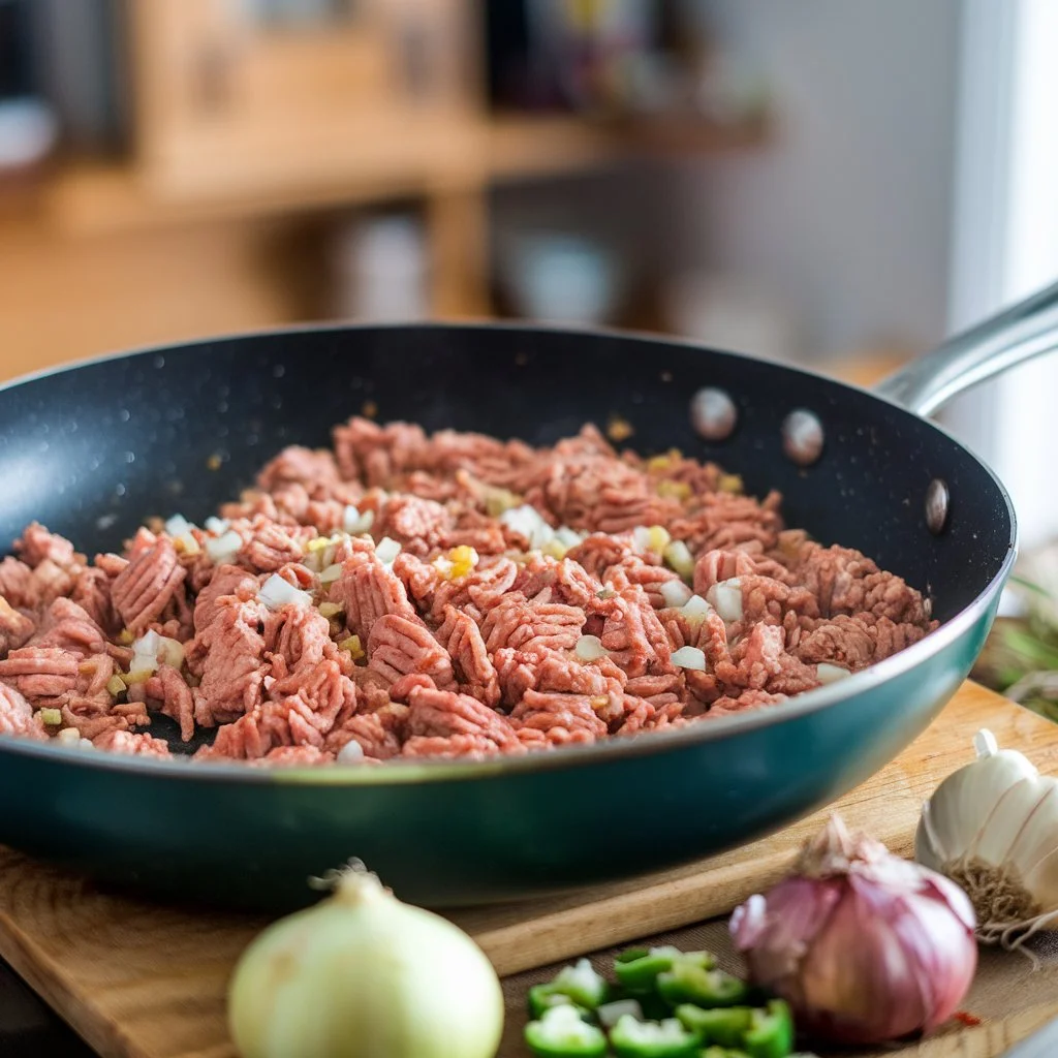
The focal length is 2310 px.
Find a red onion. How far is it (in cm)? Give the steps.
Position in the image: (860, 940)
Opposite edges: (739, 907), (971, 974)
Size in pixels = √((971 − 739)² + (974 − 907)²) = 241 px
Actual size ≈ 6.3 cm
Depth = focal length × actual size / size in pixels = 2310 × 6.3 / 241 = 60.4 cm
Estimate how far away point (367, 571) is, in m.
0.749
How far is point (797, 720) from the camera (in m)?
0.609
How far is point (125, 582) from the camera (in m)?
0.788
